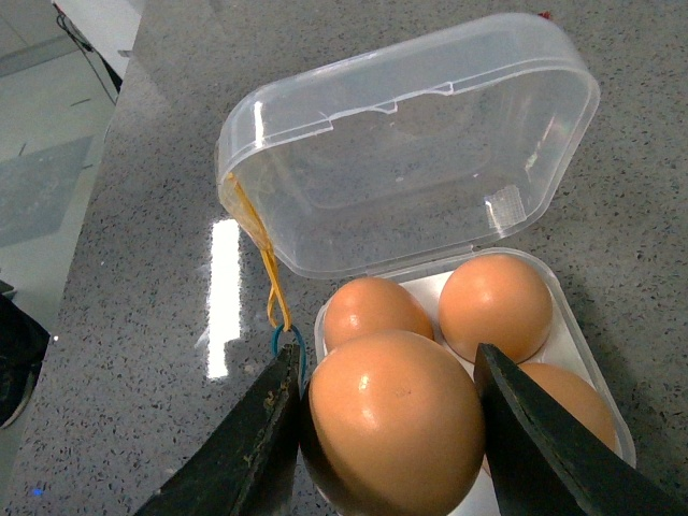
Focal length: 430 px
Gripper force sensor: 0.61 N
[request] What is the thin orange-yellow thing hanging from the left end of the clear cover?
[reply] A rubber band or strap
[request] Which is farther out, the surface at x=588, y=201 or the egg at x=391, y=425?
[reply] The surface at x=588, y=201
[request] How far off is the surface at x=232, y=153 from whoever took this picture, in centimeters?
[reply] ~10.6 centimeters
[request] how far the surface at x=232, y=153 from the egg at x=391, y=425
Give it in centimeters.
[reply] ~7.3 centimeters
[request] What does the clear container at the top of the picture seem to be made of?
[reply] Transparent plastic
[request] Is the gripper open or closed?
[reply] The gripper is partly open, with its fingers on either side of a round brown object.
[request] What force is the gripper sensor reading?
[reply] The gripper force sensor reads 0.61 N.
